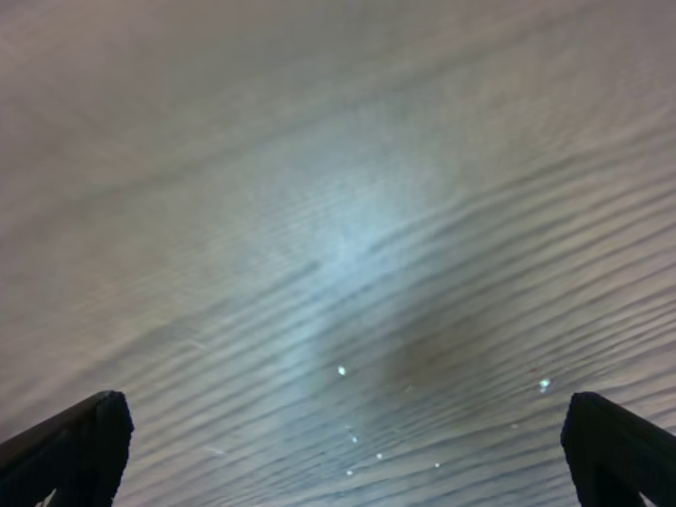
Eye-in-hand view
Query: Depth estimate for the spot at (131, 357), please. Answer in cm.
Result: 28.7
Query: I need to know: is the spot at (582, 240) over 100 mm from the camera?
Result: yes
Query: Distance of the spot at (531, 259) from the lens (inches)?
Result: 10.5
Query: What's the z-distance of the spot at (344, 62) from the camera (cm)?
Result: 28.9
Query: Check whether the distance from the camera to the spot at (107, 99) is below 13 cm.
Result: no
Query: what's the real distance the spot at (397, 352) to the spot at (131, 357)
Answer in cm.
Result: 16.6
